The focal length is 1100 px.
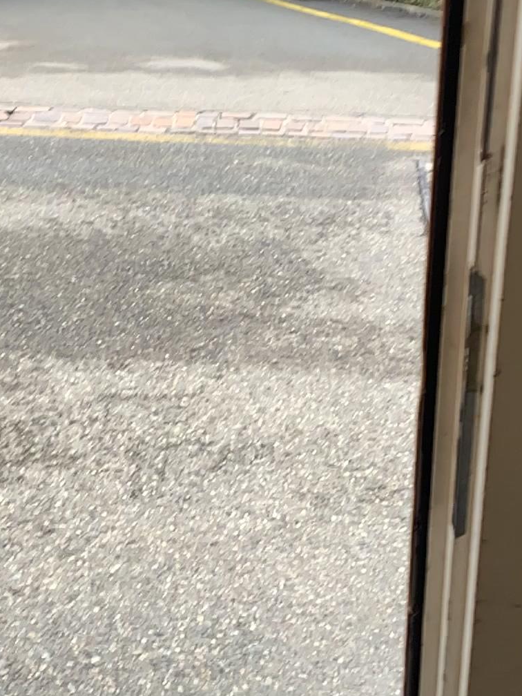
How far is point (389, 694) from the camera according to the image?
2.18 meters

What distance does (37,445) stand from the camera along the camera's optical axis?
3.04 meters

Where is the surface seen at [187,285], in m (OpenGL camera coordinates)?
(-0.28, 0.23, -4.12)

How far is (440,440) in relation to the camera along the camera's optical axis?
0.83 meters

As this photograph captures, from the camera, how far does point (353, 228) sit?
4691 mm

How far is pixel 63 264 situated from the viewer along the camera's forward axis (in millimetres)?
4269

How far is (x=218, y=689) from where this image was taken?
222 cm

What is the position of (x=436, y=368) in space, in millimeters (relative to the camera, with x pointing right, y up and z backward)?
(131, -15, -831)

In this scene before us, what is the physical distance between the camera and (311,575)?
2562mm

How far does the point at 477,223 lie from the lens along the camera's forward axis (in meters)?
0.73

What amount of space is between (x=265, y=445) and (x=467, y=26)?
7.94 ft

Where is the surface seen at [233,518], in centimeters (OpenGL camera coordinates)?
(-7, -42, -275)

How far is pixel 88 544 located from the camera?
2641 millimetres

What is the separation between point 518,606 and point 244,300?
3207 mm
